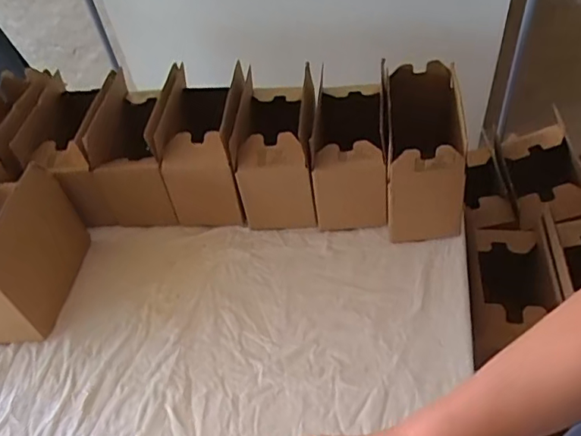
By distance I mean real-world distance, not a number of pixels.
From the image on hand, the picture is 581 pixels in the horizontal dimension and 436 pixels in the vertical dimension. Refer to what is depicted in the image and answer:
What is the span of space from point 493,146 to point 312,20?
436mm

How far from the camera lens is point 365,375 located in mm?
697

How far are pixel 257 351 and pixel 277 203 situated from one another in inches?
8.90

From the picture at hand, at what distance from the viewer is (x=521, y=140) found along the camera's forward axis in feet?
3.55

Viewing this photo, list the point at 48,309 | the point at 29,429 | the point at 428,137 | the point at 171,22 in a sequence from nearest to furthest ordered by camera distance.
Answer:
the point at 29,429 < the point at 48,309 < the point at 428,137 < the point at 171,22

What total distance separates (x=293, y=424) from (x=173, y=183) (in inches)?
15.51

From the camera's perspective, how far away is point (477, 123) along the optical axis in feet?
3.85

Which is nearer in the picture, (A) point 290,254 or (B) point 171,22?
(A) point 290,254

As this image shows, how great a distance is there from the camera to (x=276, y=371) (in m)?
0.71

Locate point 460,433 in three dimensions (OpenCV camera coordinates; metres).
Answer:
(0.106, 0.134, 0.341)

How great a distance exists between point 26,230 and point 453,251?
59.6 centimetres

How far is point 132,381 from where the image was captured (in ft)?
2.40

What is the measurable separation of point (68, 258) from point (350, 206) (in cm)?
43.7

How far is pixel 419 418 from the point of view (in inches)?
14.02

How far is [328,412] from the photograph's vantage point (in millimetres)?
674

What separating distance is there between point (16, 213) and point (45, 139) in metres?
0.18

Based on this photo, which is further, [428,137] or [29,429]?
[428,137]

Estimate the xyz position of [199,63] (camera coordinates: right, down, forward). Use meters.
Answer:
(-0.211, -0.359, 1.274)

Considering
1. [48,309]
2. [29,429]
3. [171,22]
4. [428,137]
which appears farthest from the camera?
[171,22]

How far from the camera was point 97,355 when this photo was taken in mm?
762

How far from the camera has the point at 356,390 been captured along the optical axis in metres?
0.69

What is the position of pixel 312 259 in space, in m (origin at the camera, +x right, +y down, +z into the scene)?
(0.033, 0.063, 0.833)

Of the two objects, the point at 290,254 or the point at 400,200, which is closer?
the point at 400,200
